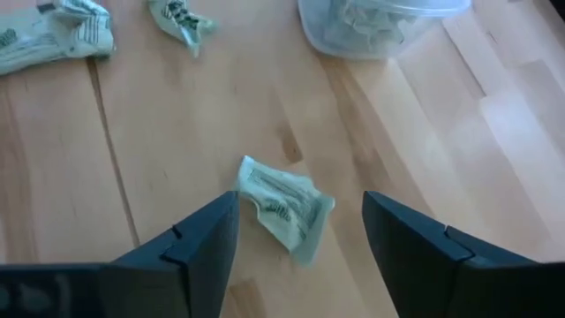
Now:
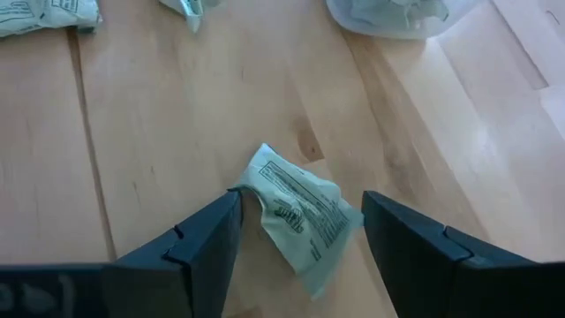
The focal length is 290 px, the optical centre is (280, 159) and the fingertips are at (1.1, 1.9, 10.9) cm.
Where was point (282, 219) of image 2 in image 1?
[274, 212]
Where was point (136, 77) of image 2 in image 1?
[146, 95]
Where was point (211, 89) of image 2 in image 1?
[209, 105]
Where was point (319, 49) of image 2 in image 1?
[298, 69]
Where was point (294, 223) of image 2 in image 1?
[283, 214]
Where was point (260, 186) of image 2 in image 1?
[251, 190]
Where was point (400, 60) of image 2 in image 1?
[365, 77]
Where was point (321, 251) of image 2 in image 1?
[306, 231]
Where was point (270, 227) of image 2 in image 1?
[265, 220]
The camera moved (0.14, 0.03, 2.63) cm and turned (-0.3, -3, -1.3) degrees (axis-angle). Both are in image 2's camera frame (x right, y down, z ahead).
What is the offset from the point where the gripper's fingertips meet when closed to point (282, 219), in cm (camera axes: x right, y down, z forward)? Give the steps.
In image 1: (274, 212)
Lens distortion: small, but the parallax is too slight for a reliable depth
Depth by eye ≈ 9.9 cm
Right of the camera = (x - centre x) × depth / focal length = (282 - 280) × 9.9 / 290 = 0.1 cm
Down from the camera = (y - centre y) × depth / focal length = (219 - 159) × 9.9 / 290 = 2.0 cm
From the fingertips = (right, down, depth) - fingertips = (0.1, 2.0, 9.9) - (1.1, 1.9, 10.9) = (-1.0, 0.1, -1.0) cm
Between the fingers? yes
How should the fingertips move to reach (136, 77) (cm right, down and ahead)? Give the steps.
In image 1: (146, 95)
Lens distortion: small
Corrected for the turn = (146, 95) rotated by (0.3, 3, 1.3) degrees = (165, 92)
Parallax in x = 165 - 136 = 29 px
Pixels from centre = 165 - 280 = -115 px
Depth = (focal length × move right - pixels from centre × move ahead) / parallax = (290 × 0.14 - (-115) × 2.63) / 29 = (40.6 - (-302.45)) / 29 = 343.05 / 29 = 11.8 cm
Right of the camera = (x - centre x) × depth / focal length = (136 - 280) × 11.8 / 290 = -5.9 cm
Down from the camera = (y - centre y) × depth / focal length = (77 - 159) × 11.8 / 290 = -3.3 cm
From the fingertips = (right, down, depth) - fingertips = (-5.9, -3.3, 11.8) - (1.1, 1.9, 10.9) = (-7.0, -5.2, 0.9) cm
Between the fingers? no
